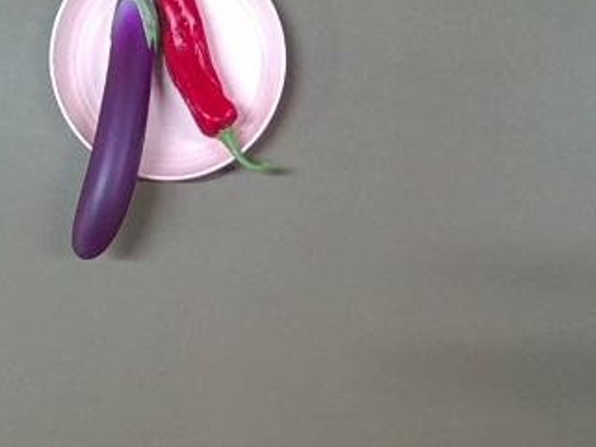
is the plate at (251, 15) further away than 10 in from cam
Yes or no? yes
Roughly how far is the plate at (251, 15) from point (556, 112) in the actual scene? [inches] A rough figure will do. Digits only. 11
What distance is point (197, 297) from the camera at? [inches] A rough figure will do. Digits only. 25
Given 10 in, is point (524, 264) nearer the camera than that? Yes or no? no
